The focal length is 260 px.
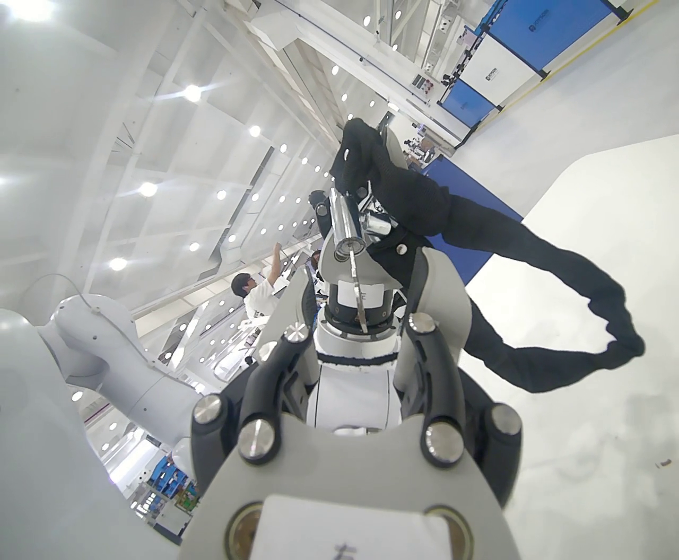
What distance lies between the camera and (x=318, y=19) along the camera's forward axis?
3.32 m

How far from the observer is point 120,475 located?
3754 millimetres

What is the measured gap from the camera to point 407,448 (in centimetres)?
5.8

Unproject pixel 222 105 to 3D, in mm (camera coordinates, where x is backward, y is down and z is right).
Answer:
(-3514, -2384, -1820)

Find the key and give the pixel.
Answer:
(357, 292)

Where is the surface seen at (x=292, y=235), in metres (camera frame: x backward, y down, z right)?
(-6.509, -0.898, -1.388)

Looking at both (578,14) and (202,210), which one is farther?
(202,210)

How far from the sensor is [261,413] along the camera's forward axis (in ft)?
0.21

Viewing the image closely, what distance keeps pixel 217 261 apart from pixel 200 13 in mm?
4342

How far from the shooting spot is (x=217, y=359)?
17.995 feet

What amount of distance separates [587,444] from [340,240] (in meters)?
0.31

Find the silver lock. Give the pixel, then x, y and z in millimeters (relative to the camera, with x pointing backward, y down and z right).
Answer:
[346,222], at (-154, -29, 0)

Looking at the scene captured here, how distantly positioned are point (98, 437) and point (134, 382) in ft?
19.36

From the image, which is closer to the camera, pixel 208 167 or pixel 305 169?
pixel 208 167

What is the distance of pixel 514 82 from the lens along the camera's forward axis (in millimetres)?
3699

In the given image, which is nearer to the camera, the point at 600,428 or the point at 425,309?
the point at 425,309

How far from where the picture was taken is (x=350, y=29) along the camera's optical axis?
3.52m

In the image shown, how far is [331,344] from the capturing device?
0.20 meters

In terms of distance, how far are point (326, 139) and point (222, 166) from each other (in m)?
2.86

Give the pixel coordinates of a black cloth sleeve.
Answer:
[607,292]
